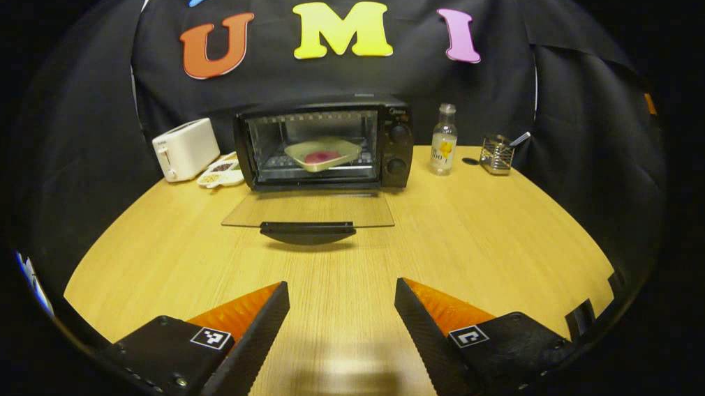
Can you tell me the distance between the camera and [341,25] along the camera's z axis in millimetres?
523

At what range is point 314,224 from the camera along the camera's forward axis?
0.942ft

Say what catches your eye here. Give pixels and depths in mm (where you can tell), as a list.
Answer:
- white toaster (186, 148): 464 mm
- electric oven (324, 143): 491 mm
- wire utensil holder (497, 154)
- small bottle (442, 141): 441 mm
- wooden table (485, 229): 326 mm
- divided snack dish (221, 175): 490 mm

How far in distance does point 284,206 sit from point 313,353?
0.296m

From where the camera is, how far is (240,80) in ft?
1.915

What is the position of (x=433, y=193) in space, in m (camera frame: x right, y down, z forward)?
(0.160, -0.009, 0.423)

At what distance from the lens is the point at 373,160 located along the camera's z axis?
423 mm

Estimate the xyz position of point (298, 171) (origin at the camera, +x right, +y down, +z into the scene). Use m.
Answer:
(-0.106, -0.058, 0.425)

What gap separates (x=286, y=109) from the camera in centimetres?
33.9

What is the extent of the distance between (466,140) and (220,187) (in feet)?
2.769

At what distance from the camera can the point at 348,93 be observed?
2.137 ft

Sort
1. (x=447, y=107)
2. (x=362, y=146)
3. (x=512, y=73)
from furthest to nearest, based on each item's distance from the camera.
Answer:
(x=512, y=73)
(x=362, y=146)
(x=447, y=107)

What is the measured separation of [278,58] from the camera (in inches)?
22.33

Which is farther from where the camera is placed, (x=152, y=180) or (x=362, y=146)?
(x=152, y=180)

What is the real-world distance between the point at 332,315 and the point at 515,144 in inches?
21.60

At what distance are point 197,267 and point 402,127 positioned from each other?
41.8 cm

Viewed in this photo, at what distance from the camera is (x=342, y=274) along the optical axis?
0.269m

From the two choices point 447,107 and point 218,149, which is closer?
point 447,107
